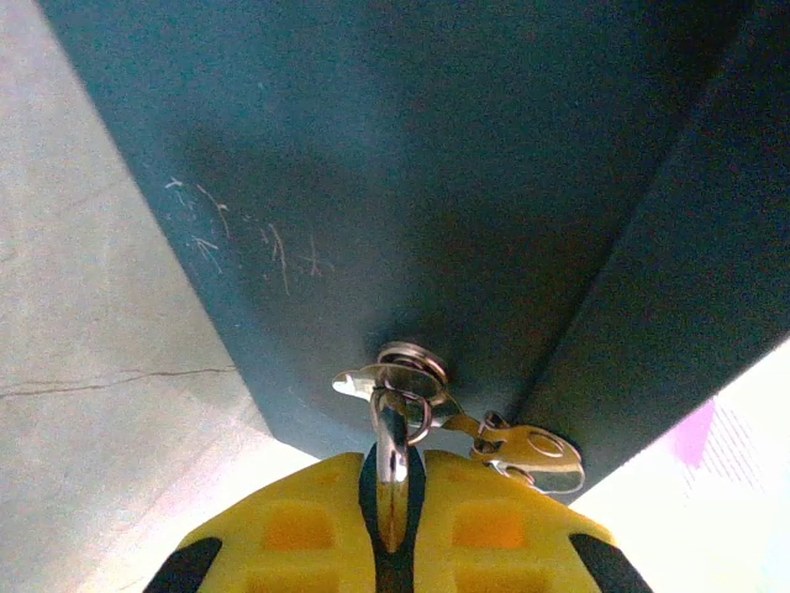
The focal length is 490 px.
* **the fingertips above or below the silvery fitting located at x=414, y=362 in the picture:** below
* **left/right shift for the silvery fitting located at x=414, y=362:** 0.3 centimeters to the right
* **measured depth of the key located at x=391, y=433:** 7.4 centimeters
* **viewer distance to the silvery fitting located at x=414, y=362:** 7.5 centimeters
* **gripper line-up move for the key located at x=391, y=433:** 0.0 centimeters to the left; 2.1 centimeters up
